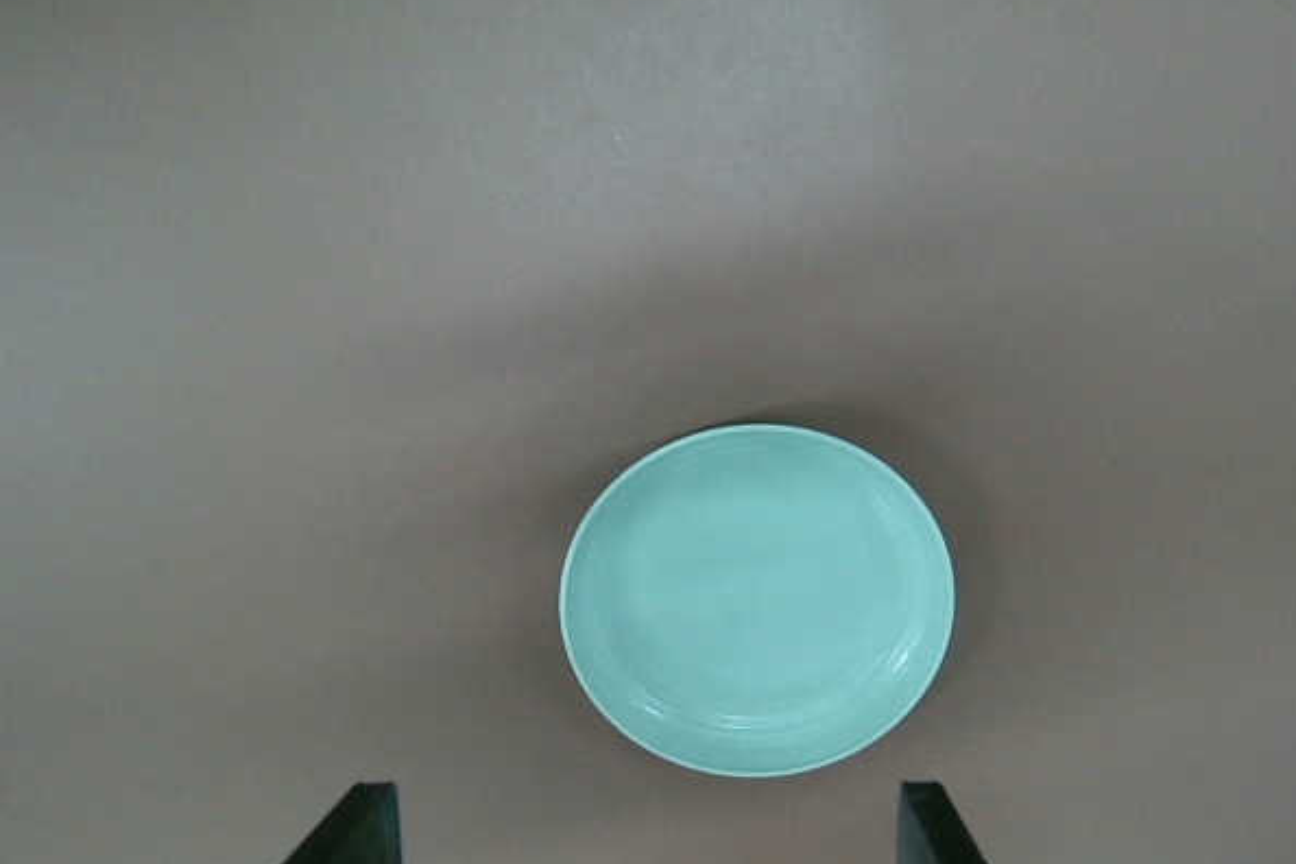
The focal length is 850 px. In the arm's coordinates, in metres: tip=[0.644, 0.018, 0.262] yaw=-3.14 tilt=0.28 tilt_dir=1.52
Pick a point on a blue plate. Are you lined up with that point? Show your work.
Blue plate: pixel (758, 601)
Spot straight below the gripper: (689, 412)
Offset right in the image ≈ 0.033 m
Offset up in the image ≈ -0.101 m
Image right, in the arm's axes = (cos(yaw), sin(yaw)) = (cos(-3.14), sin(-3.14)) = (-1.000, -0.002)
Image up, in the arm's axes = (-sin(yaw), cos(yaw)) = (0.002, -1.000)
Move = offset right × image right + offset up × image up = 0.033 × (-1.000, -0.002) + (-0.101) × (0.002, -1.000) = (-0.033, 0.101) m
Goal = tip + move = (0.644, 0.018) + (-0.033, 0.101) = (0.611, 0.119) m
Length of the move = √((-0.033)² + 0.101²) = 0.106 m
Lined up (within 0.02 m)? 0.106 ≥ 0.02, so no
